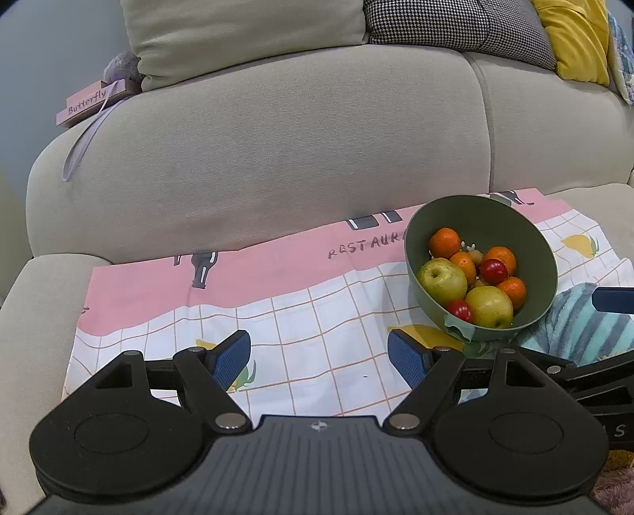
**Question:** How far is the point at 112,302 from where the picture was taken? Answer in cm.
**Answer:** It's roughly 38.0 centimetres from the lens.

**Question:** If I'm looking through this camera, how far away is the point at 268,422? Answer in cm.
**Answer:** I'd say 6.2 centimetres.

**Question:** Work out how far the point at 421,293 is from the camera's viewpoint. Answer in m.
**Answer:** It's 0.260 metres away.

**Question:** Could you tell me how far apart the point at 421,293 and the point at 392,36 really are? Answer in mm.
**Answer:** Somewhere around 448 millimetres.

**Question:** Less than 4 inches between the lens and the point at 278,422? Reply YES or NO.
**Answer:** YES

